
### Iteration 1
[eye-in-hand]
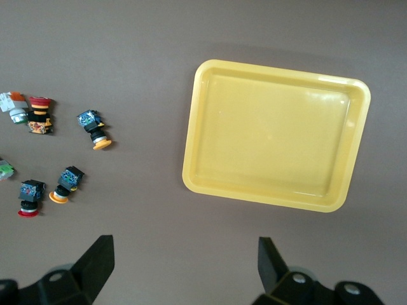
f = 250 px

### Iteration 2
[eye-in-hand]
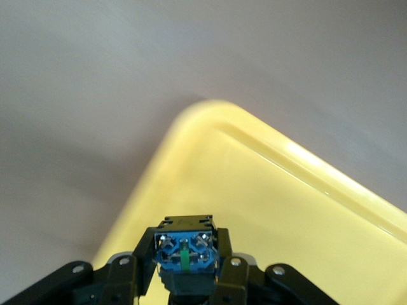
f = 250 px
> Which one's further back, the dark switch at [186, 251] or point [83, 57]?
Point [83, 57] is farther.
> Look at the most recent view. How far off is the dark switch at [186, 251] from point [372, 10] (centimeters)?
My estimate is 23.9 centimetres.
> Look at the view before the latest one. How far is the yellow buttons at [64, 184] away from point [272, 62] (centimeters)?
Roughly 49.7 centimetres.
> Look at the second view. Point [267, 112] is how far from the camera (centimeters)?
I'd say 21.5 centimetres.
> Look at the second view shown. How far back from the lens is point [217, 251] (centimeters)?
Maybe 13.1 centimetres.
